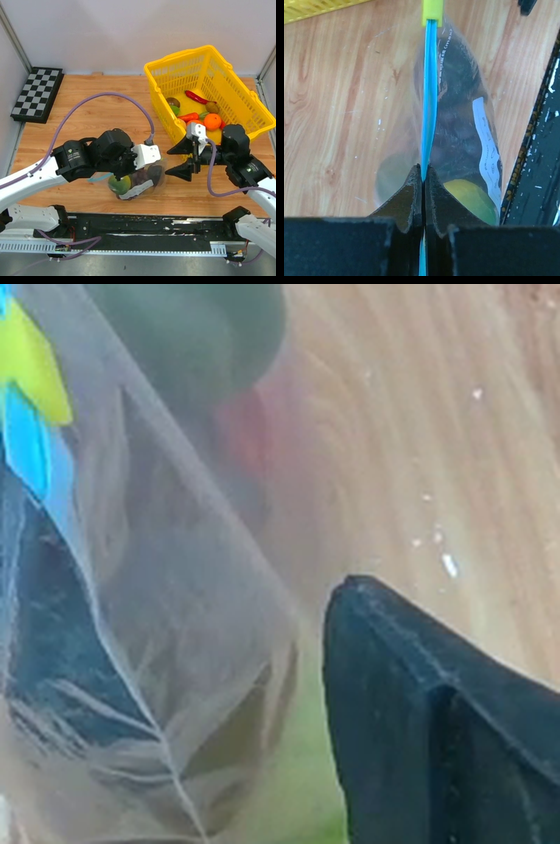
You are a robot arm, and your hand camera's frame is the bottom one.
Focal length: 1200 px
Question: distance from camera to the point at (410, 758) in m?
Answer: About 0.105 metres.

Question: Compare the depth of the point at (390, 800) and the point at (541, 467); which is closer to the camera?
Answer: The point at (390, 800) is nearer.

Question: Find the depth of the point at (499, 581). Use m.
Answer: Depth: 0.420 metres.

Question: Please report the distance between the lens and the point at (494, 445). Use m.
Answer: It's roughly 0.442 metres from the lens.

